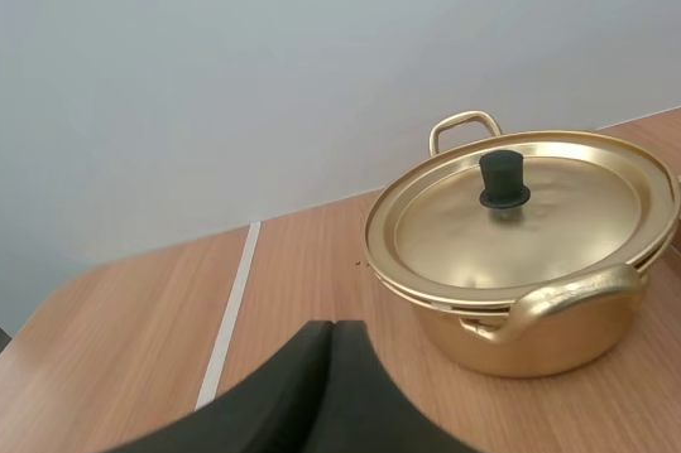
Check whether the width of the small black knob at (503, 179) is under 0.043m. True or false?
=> true
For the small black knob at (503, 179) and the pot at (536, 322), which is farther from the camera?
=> the small black knob
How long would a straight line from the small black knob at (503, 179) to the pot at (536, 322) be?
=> 9cm
